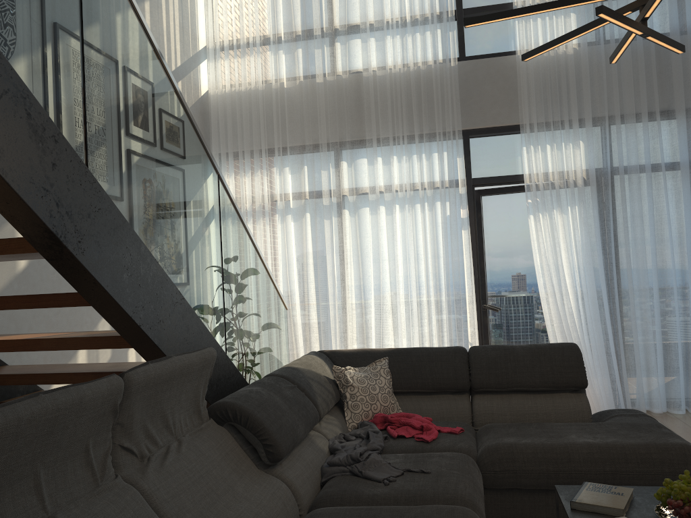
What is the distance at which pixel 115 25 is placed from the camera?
208cm

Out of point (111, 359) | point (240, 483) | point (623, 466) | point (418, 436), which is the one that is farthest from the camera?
point (111, 359)

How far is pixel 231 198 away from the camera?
3051mm

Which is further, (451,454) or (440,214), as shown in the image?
(440,214)

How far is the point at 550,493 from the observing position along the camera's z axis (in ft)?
8.84

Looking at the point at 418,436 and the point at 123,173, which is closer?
the point at 123,173

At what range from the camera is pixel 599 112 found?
490cm

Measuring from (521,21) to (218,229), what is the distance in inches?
140

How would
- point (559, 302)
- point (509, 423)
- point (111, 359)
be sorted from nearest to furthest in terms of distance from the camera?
point (509, 423) < point (111, 359) < point (559, 302)

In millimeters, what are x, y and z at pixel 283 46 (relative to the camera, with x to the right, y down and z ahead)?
(-565, -1927, 5417)

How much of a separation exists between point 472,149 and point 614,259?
1.54 metres

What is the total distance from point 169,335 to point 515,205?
157 inches

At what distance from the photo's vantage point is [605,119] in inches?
193

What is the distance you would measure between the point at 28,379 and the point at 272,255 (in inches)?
115

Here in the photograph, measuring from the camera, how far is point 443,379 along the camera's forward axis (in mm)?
3498

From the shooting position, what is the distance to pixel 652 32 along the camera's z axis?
2042 mm

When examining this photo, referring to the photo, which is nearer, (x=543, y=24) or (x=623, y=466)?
(x=623, y=466)

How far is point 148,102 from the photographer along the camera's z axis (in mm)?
2276

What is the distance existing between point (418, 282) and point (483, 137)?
144 cm

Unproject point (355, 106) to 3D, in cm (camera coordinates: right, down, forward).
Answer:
(9, -140, 548)

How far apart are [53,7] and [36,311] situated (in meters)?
2.01

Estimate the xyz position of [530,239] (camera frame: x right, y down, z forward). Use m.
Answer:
(1.55, -0.17, 5.02)

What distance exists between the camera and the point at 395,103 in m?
5.27
